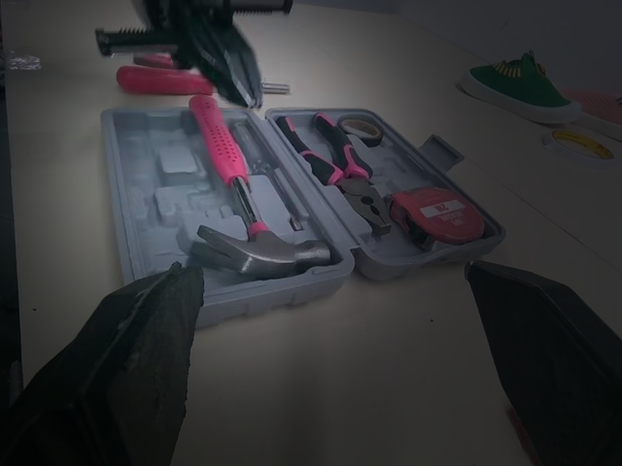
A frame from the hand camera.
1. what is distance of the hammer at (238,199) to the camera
Around 242 millimetres
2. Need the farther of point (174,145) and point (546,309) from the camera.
Point (174,145)
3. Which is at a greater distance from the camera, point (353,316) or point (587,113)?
Point (587,113)
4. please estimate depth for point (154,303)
Around 69 millimetres
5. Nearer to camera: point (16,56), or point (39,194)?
Point (39,194)
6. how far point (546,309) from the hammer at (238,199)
Around 199 millimetres
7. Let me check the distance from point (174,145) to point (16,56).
Around 220 millimetres
